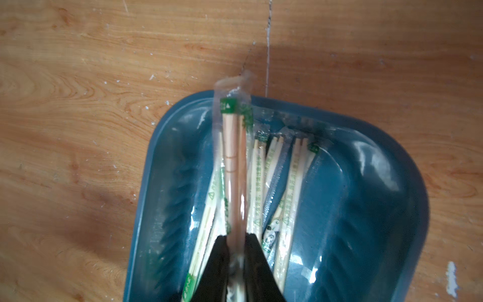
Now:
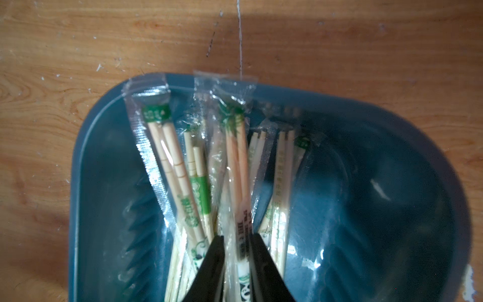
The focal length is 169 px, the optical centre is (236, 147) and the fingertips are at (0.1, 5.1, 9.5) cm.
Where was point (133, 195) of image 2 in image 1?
[171, 181]
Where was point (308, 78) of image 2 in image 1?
[320, 97]
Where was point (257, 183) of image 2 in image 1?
[274, 178]
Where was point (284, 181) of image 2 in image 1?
[296, 178]
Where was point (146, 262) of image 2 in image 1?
[176, 238]
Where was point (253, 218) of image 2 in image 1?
[268, 208]
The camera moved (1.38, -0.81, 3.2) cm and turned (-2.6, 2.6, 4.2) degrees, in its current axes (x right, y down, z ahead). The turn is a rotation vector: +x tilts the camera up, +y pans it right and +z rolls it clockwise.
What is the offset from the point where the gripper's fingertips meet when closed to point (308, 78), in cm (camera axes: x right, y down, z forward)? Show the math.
In image 1: (320, 97)
Lens distortion: small
Corrected for the turn = (320, 97) rotated by (2.6, -2.6, -4.2) degrees = (308, 84)
Shift in y = 84 - 78 = 6 px, too small to triangulate
Depth ≈ 12.1 cm
Right of the camera ≈ 5.1 cm
Down from the camera ≈ -4.6 cm
From the fingertips = (right, down, depth) - fingertips = (5.1, -4.6, 12.1) - (0.1, 5.1, 9.5) = (5.0, -9.7, 2.6) cm
Is that point where the fingertips would close? no
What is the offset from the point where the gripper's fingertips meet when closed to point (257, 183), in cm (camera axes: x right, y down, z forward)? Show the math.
In image 1: (274, 178)
Lens distortion: small
Corrected for the turn = (274, 178) rotated by (2.6, -2.6, -4.2) degrees = (268, 167)
Shift in y = 167 - 183 = -16 px
Pixels from centre = 167 - 147 = 20 px
Depth = (focal length × move down - pixels from centre × move ahead) / shift = (169 × (-0.81) - 20 × 3.2) / (-16) = (-136.89 - 64) / (-16) = -200.89 / (-16) = 12.6 cm
Right of the camera ≈ 1.6 cm
Down from the camera ≈ 2.5 cm
From the fingertips = (right, down, depth) - fingertips = (1.6, 2.5, 12.6) - (0.1, 5.1, 9.5) = (1.5, -2.6, 3.1) cm
Is that point where the fingertips would close? no
